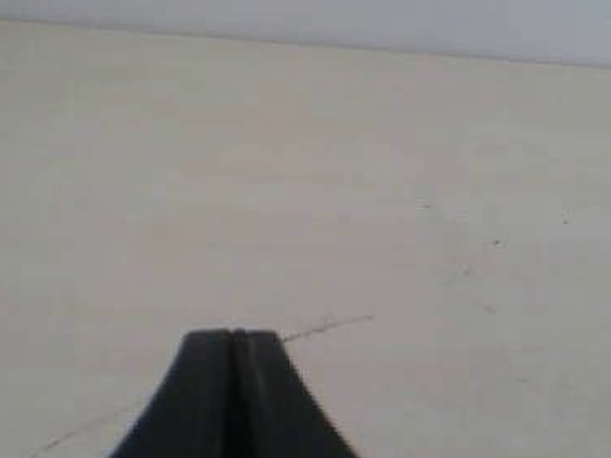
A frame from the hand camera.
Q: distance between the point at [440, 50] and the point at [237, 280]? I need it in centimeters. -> 34.9 cm
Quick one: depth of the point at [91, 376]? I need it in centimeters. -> The point at [91, 376] sits about 35.9 cm away.
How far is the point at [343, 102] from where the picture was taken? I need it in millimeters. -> It's roughly 597 mm from the lens.
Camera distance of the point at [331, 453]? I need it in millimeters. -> 85 mm from the camera.
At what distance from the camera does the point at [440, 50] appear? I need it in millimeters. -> It's 685 mm away.
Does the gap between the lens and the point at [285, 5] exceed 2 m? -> Nope
